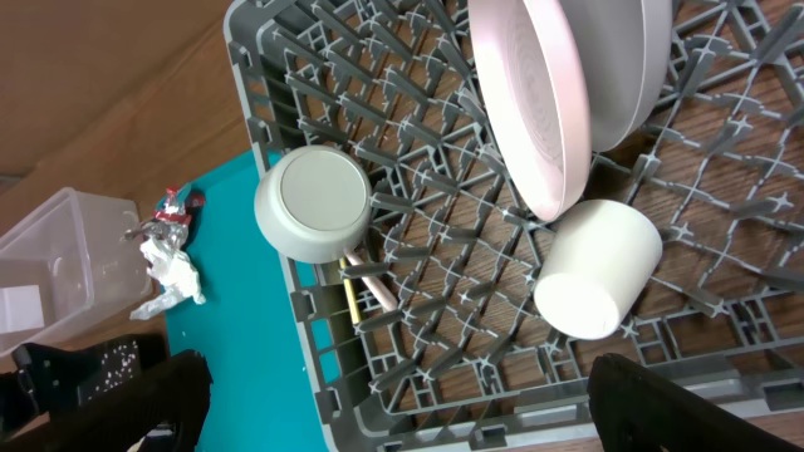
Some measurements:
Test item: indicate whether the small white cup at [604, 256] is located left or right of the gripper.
right
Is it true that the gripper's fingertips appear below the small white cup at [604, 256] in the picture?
yes
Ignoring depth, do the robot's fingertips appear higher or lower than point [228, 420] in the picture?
higher
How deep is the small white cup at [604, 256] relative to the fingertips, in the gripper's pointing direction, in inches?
7 in
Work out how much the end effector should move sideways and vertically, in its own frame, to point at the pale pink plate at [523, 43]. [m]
right: 0.09 m and up: 0.07 m
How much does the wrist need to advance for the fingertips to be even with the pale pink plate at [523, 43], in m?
0.26 m
